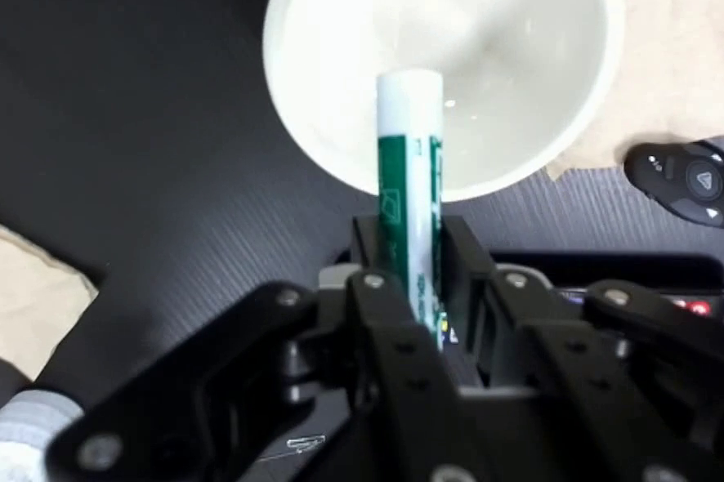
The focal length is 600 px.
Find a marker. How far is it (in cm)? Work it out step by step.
Pixel: (408, 172)
Opposite edges: (379, 209), (440, 207)
Span in the image = √((440 - 379)² + (209 - 207)²) = 61 px
Physical span ≈ 1.6 cm
Depth = focal length × physical span / span in the image = 600 × 1.6 / 61 = 15.7 cm
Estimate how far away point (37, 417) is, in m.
0.43
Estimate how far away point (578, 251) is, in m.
0.34
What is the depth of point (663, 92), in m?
0.28
